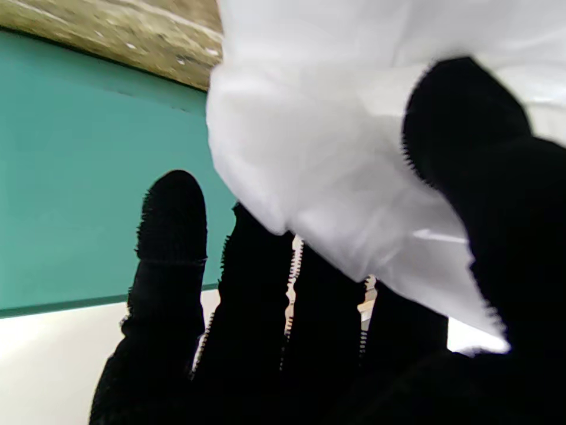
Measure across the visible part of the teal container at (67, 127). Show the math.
Actual span ≈ 14.6 cm
Edge pixels: (87, 55), (87, 304)
Apparent span = 304 - 55 = 249 px
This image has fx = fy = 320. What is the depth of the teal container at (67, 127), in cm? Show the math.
Distance = focal length × actual span / apparent span = 320 × 14.6 / 249 = 18.8 cm
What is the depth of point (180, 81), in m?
0.214
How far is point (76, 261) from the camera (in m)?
0.190
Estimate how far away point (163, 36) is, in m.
0.136
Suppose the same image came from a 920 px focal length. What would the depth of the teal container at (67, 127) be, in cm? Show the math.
Distance = focal length × actual span / apparent span = 920 × 14.6 / 249 = 53.9 cm
